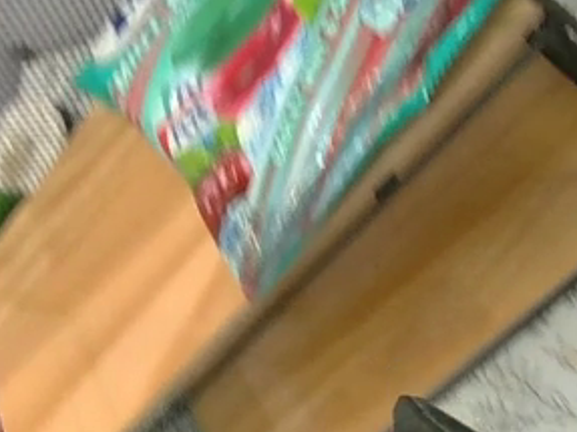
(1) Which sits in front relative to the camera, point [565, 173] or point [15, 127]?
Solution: Looking at point [565, 173] and point [15, 127], the camera sits closer to point [565, 173].
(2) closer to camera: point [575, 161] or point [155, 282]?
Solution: Of point [155, 282] and point [575, 161], the one nearer the lens is point [155, 282].
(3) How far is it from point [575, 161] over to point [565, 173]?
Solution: The direct distance between point [575, 161] and point [565, 173] works out to 0.007 m.
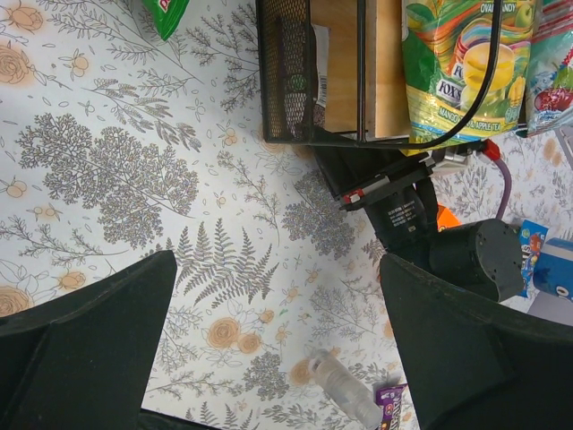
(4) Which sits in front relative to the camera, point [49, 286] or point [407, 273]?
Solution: Looking at point [49, 286] and point [407, 273], the camera sits closer to point [407, 273].
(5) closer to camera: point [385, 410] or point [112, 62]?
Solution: Of point [112, 62] and point [385, 410], the one nearer the lens is point [112, 62].
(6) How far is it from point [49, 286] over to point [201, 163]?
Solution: The direct distance between point [49, 286] and point [201, 163] works out to 0.181 m.
